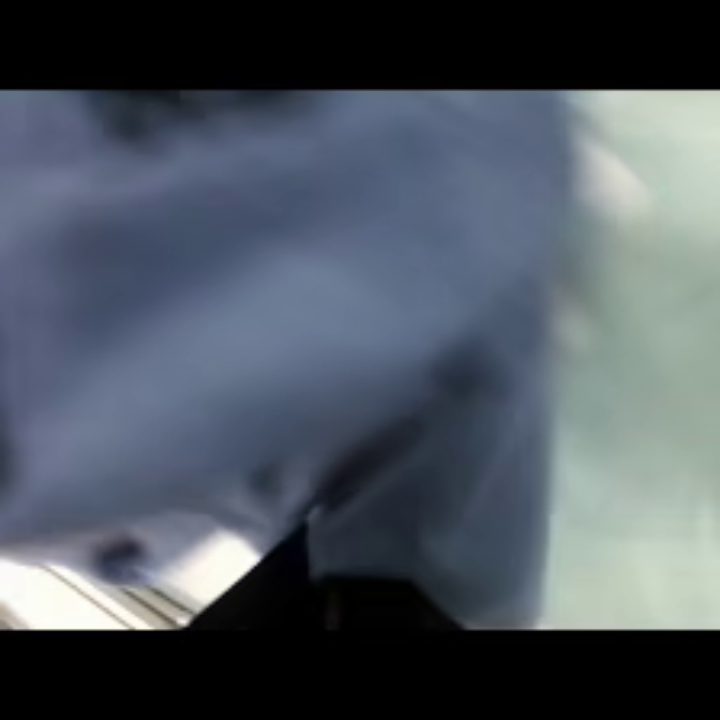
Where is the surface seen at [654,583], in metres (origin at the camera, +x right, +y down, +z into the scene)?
(0.072, 0.039, 0.157)

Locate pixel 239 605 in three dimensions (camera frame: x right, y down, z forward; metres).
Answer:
(-0.014, 0.039, 0.139)

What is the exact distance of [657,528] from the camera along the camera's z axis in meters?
0.15

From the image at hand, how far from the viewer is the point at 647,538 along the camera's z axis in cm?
15.4

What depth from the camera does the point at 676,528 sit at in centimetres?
14.9

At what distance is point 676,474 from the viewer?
144 mm

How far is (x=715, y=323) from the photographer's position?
5.00 inches

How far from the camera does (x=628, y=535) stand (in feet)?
0.52

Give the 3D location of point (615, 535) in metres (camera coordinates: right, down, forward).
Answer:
(0.065, 0.029, 0.160)

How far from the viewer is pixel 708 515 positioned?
143 mm

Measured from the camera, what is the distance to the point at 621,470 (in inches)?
6.00

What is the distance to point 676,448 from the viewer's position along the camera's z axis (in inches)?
5.58
